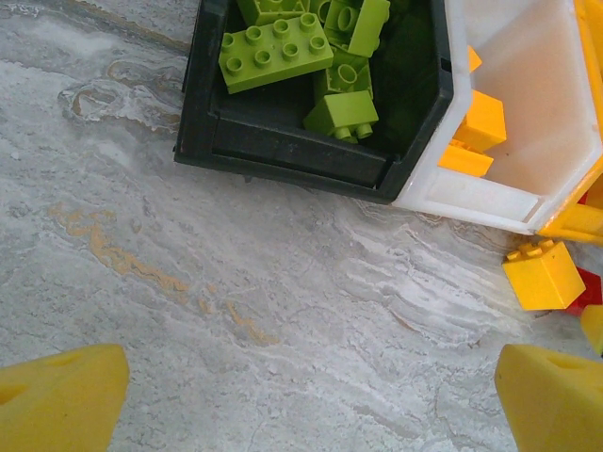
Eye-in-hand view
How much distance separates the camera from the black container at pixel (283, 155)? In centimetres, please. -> That's 18.1 centimetres.
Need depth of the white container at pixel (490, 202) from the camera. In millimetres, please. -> That's 231 millimetres.
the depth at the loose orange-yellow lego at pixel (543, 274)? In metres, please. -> Close to 0.253 metres.
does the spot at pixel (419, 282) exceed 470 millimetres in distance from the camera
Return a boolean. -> false
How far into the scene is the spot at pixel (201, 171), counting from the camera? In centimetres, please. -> Depth: 19.9 centimetres.
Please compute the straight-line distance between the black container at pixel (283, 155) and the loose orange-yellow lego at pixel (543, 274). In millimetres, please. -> It comes to 201 millimetres.
